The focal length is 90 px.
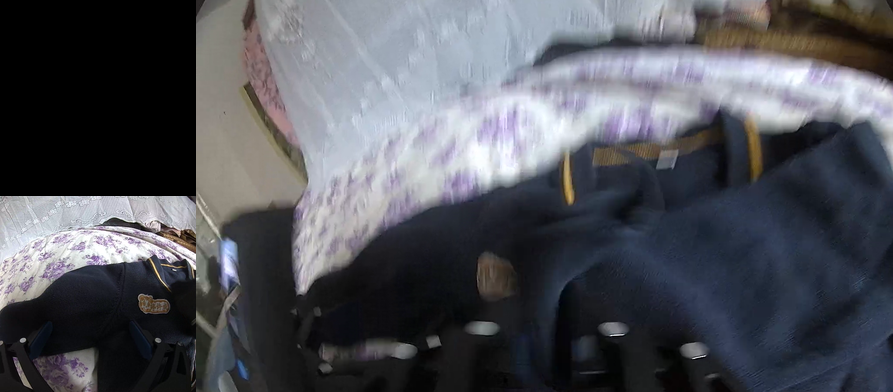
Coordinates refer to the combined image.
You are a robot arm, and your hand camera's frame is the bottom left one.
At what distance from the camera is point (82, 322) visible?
0.100 metres

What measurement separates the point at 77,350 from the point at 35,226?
608 millimetres

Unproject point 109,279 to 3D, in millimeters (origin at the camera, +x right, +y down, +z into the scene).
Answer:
(18, -21, 135)

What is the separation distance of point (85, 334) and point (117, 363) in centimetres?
4.9

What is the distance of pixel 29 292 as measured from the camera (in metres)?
0.146

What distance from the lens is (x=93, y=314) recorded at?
10.4 cm

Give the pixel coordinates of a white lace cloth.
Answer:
(76,214)

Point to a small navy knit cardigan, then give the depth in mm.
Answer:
(92, 301), 106 mm

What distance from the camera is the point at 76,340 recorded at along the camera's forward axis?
0.092 m

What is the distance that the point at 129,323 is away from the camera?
0.345ft

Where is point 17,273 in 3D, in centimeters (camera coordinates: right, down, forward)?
(-25.0, -6.7, 20.4)

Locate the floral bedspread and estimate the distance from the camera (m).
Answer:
[61,256], 0.199 m

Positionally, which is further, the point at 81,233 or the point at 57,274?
the point at 81,233

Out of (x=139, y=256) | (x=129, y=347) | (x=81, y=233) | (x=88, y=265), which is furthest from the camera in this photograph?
(x=81, y=233)

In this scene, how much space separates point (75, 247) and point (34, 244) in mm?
273

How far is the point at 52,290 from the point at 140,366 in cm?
13.7

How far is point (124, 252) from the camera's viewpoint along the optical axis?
20.8 cm

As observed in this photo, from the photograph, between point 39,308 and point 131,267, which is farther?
point 131,267

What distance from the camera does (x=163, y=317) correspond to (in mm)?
102

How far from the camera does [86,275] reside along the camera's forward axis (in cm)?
12.7
